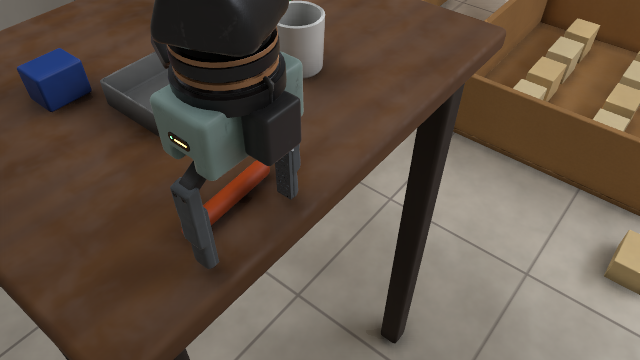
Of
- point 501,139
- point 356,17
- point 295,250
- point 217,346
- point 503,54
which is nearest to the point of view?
point 356,17

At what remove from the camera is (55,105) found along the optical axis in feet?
1.712

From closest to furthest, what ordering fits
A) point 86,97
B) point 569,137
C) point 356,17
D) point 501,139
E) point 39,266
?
point 39,266
point 86,97
point 356,17
point 569,137
point 501,139

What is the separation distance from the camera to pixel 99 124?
51.1cm

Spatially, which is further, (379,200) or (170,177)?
(379,200)

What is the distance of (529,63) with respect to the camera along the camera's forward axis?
1986 mm

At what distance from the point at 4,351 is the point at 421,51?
1.144m

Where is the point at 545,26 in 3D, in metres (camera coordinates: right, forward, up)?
(0.967, 2.191, 0.658)

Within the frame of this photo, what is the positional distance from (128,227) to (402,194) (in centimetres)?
116.9

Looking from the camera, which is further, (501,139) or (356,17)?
(501,139)

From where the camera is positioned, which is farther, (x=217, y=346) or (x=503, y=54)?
(x=503, y=54)

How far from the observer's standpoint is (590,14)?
6.795 ft

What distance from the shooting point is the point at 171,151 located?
1.040ft

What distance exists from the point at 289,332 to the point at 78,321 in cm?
88.7

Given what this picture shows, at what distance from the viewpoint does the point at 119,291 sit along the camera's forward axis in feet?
1.230

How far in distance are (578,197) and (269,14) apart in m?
1.480

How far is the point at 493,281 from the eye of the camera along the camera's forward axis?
4.272 ft

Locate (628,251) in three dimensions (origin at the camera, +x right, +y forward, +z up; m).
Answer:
(0.775, 1.284, -0.180)

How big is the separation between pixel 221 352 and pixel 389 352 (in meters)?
0.383

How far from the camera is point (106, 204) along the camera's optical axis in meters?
0.435

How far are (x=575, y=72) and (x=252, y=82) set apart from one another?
1.975 m

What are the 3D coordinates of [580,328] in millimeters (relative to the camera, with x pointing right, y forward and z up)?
(617, 1211, -352)

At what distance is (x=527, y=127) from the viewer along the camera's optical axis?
5.007 feet
